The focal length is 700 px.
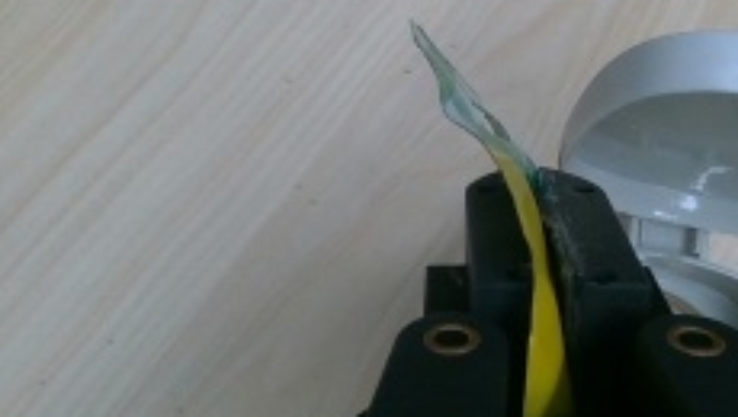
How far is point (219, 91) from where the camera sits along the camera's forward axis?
299 mm

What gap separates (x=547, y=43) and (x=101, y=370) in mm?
221

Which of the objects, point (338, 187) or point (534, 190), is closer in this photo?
point (534, 190)

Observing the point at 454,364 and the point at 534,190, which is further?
the point at 534,190

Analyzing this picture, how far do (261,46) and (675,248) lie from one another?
0.195m

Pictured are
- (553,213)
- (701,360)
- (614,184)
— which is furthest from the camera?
(614,184)

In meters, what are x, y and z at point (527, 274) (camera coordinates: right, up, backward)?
(0.020, -0.008, -0.086)

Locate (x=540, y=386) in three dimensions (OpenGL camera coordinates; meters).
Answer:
(0.021, -0.021, -0.082)

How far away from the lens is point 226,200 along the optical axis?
0.289 m

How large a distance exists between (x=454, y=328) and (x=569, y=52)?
246 mm

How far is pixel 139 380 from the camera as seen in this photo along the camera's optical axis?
0.277m

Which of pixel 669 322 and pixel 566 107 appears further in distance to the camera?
pixel 566 107

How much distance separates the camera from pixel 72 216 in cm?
29.1

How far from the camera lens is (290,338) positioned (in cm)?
27.7

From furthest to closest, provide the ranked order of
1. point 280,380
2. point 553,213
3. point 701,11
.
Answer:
point 701,11 → point 280,380 → point 553,213

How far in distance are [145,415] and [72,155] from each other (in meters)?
0.107

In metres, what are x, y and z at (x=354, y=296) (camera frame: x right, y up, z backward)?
(-0.005, -0.034, -0.278)

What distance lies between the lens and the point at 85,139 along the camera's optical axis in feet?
0.977

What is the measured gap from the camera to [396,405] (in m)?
0.064

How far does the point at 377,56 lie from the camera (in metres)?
0.298

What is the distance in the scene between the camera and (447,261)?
28.0cm

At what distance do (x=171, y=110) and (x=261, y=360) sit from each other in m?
0.108
